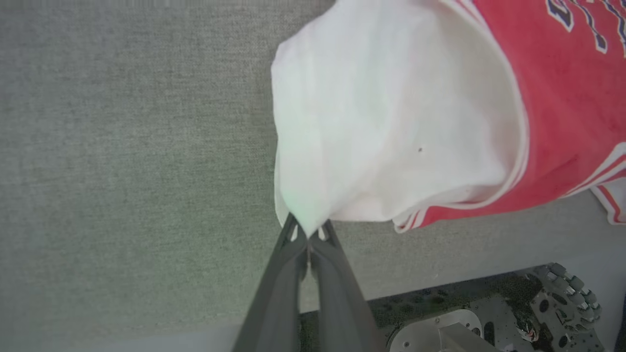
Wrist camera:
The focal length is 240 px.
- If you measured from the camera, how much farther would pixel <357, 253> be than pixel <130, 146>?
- Roughly 1.4 inches.
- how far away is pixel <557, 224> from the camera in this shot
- Roughly 6.7 inches.
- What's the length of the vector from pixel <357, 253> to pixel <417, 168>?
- Roughly 2.4 inches.
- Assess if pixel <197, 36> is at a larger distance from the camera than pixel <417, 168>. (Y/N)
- N.
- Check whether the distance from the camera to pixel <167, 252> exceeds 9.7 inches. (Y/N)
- N.
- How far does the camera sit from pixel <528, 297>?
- Roughly 16.5 inches.
